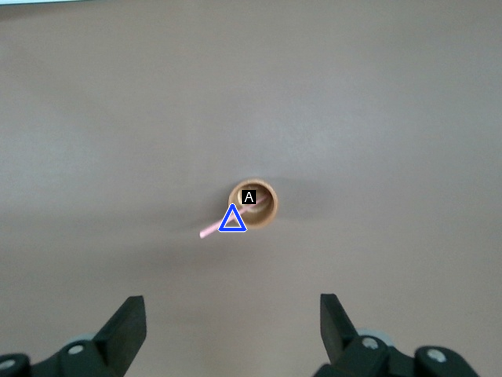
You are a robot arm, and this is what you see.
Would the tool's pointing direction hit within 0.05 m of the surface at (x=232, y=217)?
Yes.
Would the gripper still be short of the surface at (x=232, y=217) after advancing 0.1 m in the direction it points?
Yes.
